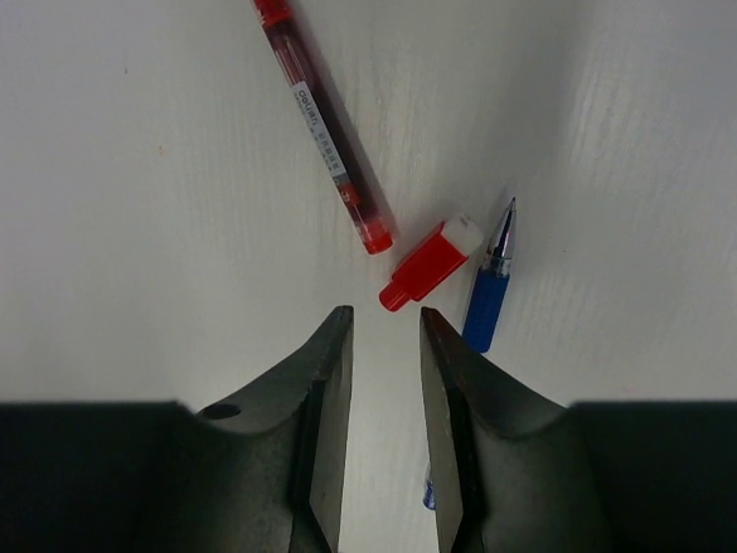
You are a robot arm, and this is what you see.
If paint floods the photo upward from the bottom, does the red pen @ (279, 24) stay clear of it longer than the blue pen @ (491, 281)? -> yes
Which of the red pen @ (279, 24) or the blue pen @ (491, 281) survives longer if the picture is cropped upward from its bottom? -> the red pen
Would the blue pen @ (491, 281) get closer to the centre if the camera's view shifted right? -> yes
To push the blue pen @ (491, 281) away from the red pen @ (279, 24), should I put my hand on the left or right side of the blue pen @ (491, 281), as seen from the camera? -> left
